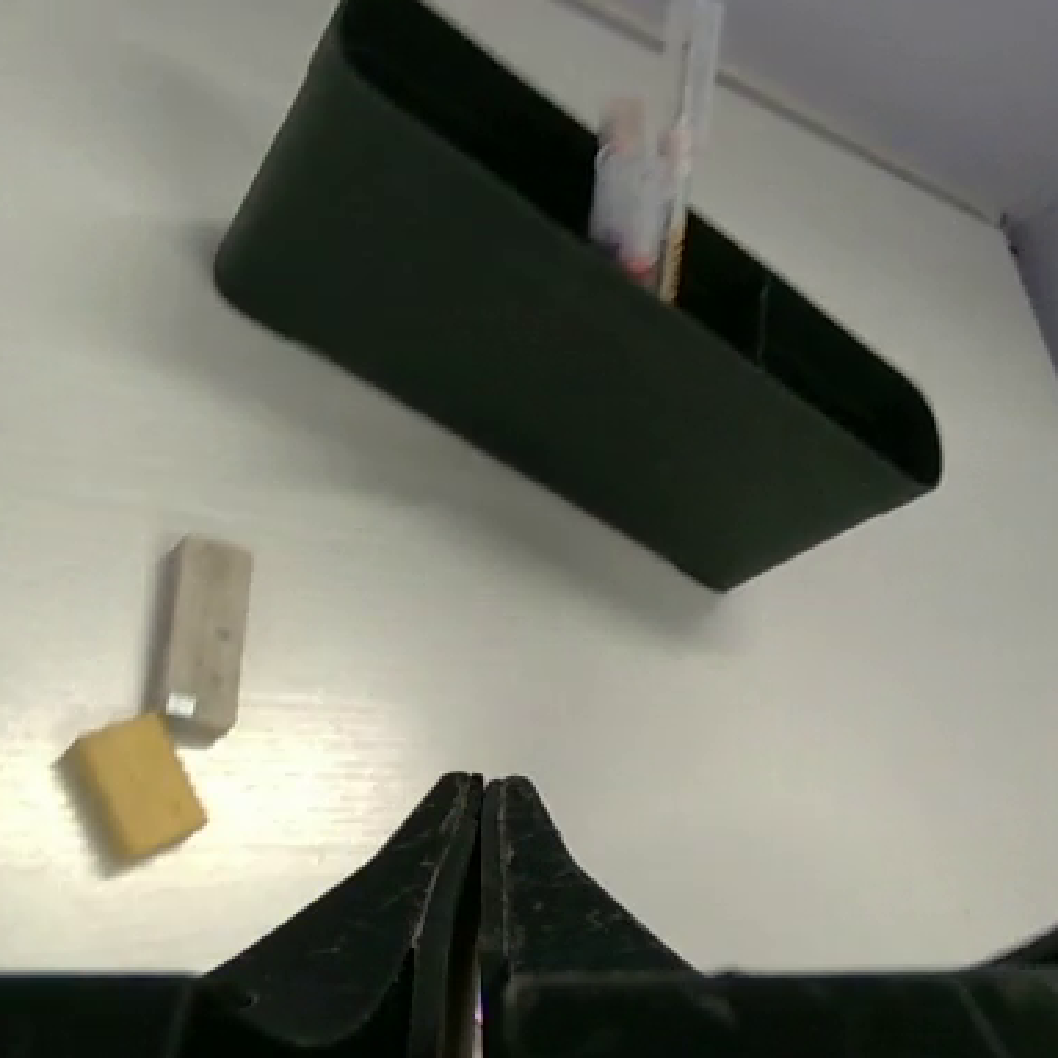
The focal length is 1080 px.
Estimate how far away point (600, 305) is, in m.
0.31
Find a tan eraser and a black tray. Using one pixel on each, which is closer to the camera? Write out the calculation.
Tan eraser: pixel (133, 777), depth ≈ 26.2 cm
Black tray: pixel (401, 238), depth ≈ 30.8 cm
Comparison: 26.2 < 30.8
Closer: tan eraser
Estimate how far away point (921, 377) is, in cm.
61.1
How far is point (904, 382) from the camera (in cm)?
37.8
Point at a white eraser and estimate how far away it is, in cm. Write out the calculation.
Location: (194, 689)
Edges: (163, 632), (240, 643)
Size in the image = √((240 − 163)² + (643 − 632)²) = 78 px
True size ≈ 2.0 cm
Distance = focal length × true size ÷ size in the image = 1080 × 2.0 ÷ 78 = 27.7 cm
